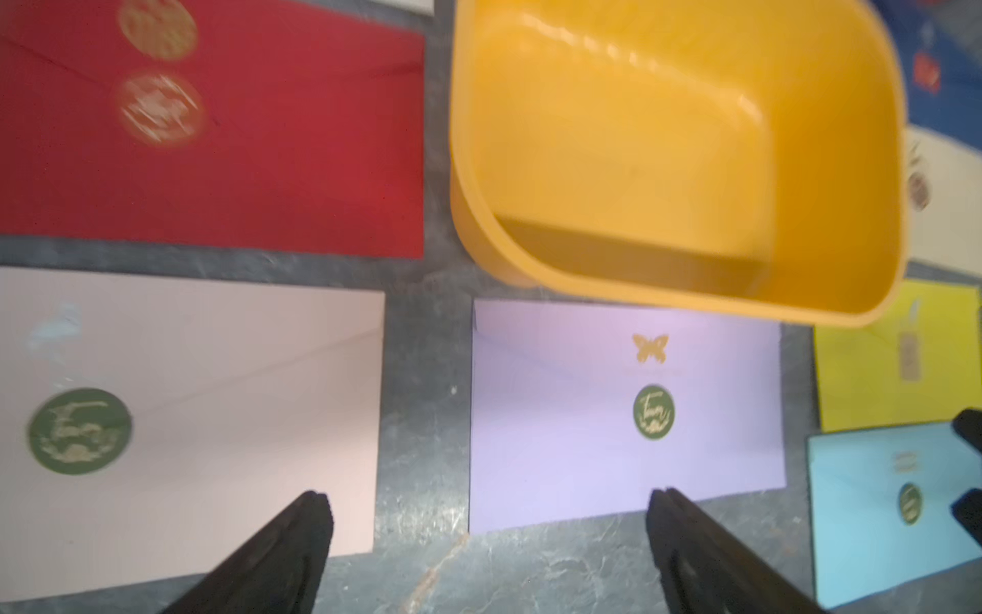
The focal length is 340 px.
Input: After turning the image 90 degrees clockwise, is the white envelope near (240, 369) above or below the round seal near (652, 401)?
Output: above
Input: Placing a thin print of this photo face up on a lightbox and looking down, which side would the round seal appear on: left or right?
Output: right
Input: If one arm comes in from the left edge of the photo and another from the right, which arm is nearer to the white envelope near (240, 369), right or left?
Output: left
